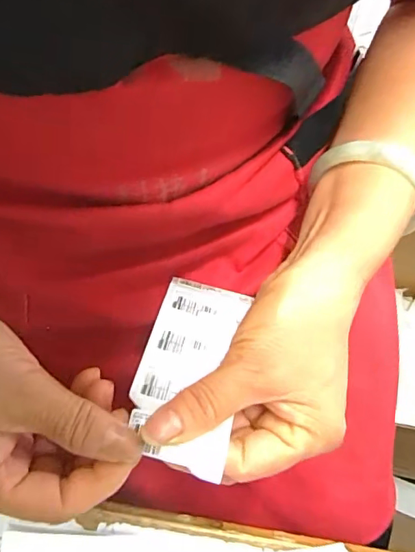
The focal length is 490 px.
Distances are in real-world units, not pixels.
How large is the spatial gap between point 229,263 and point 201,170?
0.08 m

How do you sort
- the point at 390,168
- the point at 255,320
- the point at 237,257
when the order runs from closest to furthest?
the point at 255,320, the point at 390,168, the point at 237,257

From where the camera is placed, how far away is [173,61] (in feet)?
0.70

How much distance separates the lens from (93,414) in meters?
0.22

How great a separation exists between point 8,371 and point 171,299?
0.314 ft

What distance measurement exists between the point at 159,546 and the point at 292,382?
14.4 cm

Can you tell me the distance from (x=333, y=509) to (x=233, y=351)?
220mm

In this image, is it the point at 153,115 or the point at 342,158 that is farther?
the point at 342,158

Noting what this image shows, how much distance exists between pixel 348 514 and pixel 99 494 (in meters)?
0.24

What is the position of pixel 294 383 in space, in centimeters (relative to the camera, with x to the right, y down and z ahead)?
(3.9, 4.9, 22.2)

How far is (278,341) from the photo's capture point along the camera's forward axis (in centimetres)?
22.4

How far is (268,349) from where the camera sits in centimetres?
22.3

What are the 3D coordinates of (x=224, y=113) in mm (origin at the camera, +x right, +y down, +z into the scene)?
(8, -84, 256)

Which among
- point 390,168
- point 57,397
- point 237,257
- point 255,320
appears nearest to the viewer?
point 57,397

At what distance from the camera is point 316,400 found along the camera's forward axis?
22.2 cm

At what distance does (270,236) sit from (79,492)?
19.8 cm

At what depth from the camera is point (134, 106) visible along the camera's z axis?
0.746 ft

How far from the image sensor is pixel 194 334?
256 millimetres

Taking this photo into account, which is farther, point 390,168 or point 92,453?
point 390,168

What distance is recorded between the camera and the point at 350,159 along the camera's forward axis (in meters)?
0.27

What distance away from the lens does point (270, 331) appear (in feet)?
0.74

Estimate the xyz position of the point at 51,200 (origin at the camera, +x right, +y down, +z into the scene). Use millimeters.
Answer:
(-80, -39, 246)

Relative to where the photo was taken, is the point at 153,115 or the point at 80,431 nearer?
the point at 80,431
